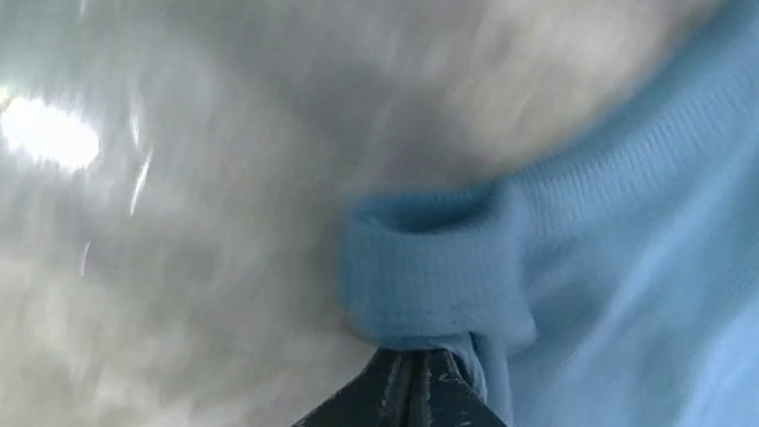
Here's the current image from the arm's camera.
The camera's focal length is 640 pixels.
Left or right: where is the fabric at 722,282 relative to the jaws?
right
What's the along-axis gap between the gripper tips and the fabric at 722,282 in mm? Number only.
28
